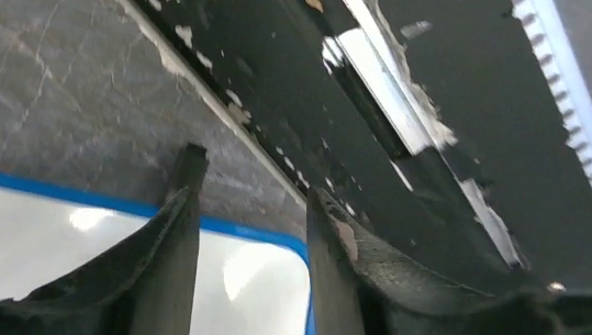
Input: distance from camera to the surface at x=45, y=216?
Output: 17.5 cm
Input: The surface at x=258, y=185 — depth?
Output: 22.3 cm
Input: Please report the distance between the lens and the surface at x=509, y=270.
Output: 27.4 cm
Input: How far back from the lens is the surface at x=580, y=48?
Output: 20.7 cm
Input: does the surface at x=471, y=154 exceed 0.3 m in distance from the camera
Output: No
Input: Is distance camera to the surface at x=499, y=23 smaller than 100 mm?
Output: No
